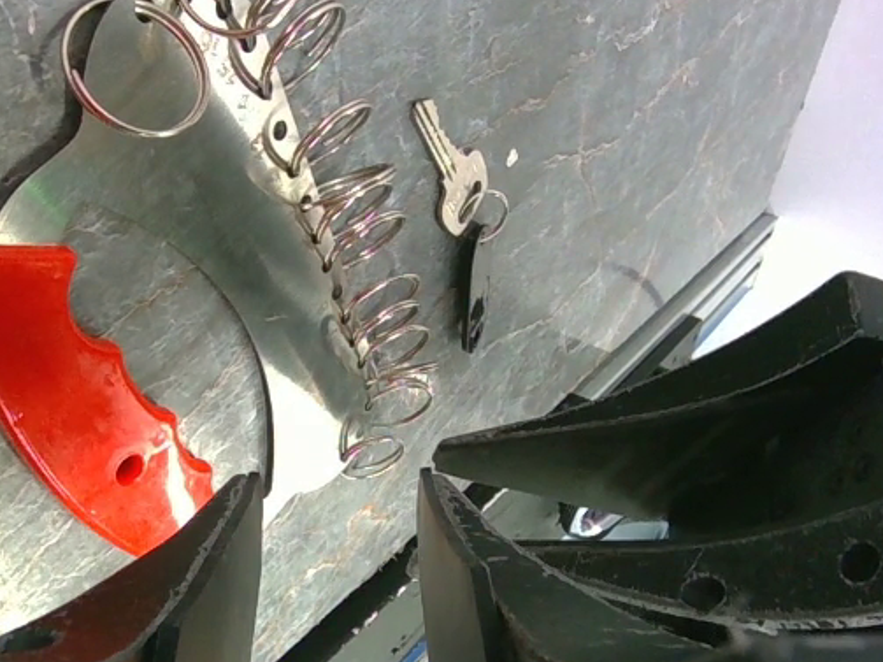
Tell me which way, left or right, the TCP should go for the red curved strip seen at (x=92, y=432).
From what I can see, left.
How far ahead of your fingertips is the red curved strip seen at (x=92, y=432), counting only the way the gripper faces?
Estimated 1.1 cm.
